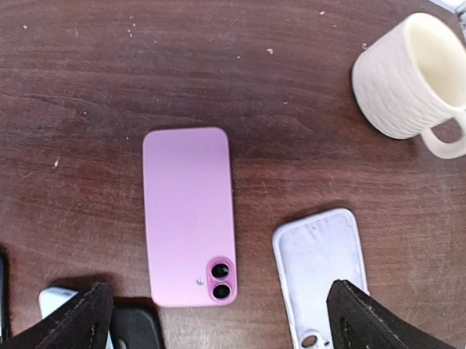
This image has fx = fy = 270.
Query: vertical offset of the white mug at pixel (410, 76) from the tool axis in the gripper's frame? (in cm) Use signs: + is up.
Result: 7.9
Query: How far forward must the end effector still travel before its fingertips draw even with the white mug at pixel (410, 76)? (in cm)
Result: 10.9
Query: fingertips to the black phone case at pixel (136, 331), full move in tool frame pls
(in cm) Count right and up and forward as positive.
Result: -6.6, -12.1, 5.1
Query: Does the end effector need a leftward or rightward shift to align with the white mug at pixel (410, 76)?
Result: right
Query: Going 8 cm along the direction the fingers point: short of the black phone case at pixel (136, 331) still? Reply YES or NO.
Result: NO
